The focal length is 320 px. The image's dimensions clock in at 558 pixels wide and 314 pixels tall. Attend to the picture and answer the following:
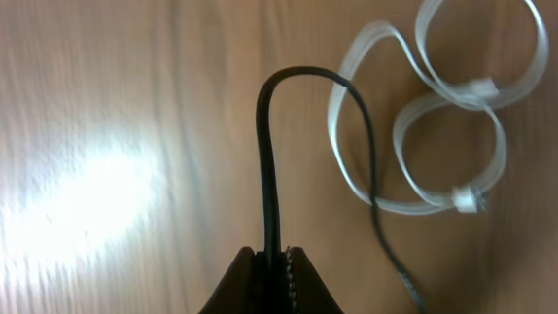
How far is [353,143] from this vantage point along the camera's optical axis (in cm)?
26.3

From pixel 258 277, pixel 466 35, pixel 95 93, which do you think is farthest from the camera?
pixel 466 35

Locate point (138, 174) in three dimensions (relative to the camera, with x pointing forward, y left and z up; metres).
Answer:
(0.248, 0.112, -0.014)

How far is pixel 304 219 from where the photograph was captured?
0.867 feet

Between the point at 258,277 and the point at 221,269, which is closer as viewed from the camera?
the point at 258,277

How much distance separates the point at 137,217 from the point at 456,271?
0.278m

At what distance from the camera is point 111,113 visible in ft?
0.793

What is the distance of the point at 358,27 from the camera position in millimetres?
256

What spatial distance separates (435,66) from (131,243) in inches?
11.38

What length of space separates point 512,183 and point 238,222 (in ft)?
0.796

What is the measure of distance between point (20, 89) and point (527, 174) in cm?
42.5

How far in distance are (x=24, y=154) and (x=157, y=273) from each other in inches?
5.48

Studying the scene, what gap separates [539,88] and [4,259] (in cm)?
46.6

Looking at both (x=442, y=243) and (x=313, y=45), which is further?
(x=442, y=243)

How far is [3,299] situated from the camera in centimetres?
24.5

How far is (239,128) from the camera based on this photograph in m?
0.253

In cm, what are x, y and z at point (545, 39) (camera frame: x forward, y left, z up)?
(27.4, -23.0, 10.2)

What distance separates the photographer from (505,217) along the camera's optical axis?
0.929 ft

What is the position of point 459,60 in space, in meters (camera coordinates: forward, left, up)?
(0.267, -0.152, 0.081)

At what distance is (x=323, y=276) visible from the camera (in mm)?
270

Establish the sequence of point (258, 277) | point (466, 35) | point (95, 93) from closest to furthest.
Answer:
point (258, 277)
point (95, 93)
point (466, 35)

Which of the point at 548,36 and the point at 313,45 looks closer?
the point at 313,45

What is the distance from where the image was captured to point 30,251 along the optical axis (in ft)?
0.800
